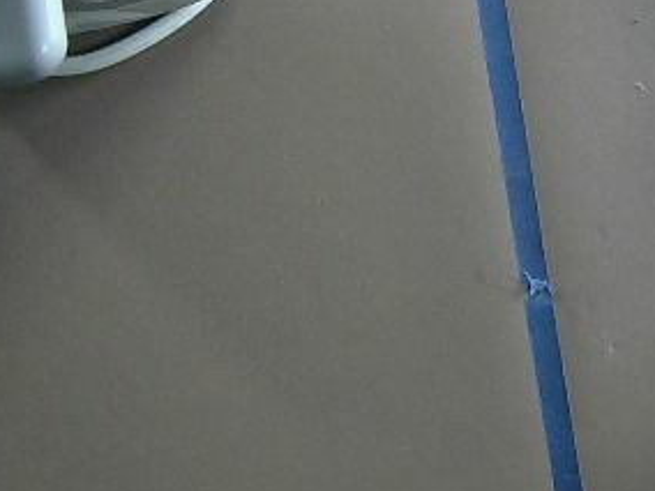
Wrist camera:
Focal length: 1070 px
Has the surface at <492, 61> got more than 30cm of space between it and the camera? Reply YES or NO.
YES
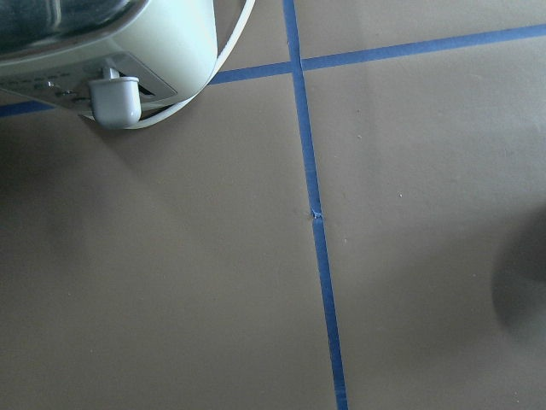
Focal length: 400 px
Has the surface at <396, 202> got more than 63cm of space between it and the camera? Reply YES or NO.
NO
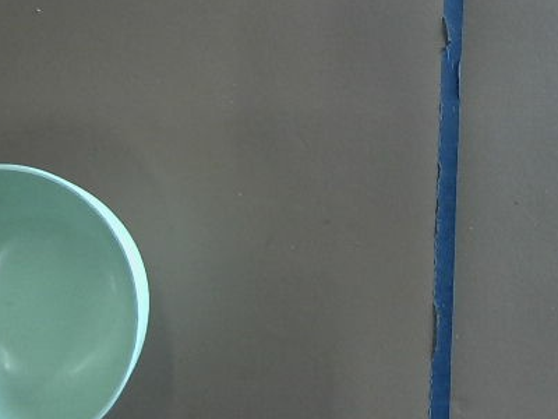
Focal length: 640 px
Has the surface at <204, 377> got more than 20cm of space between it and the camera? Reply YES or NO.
YES
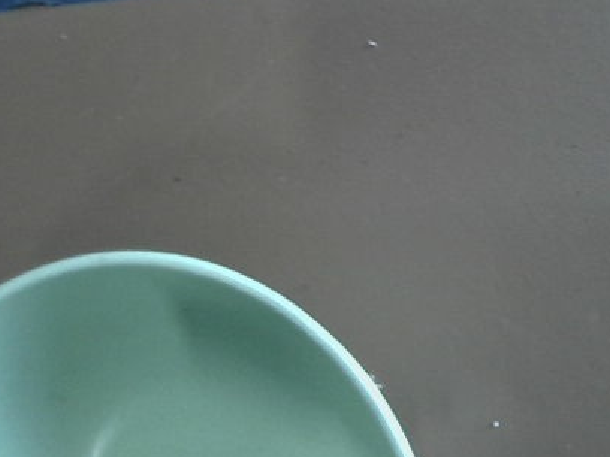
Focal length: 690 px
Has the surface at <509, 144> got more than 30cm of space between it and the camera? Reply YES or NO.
NO
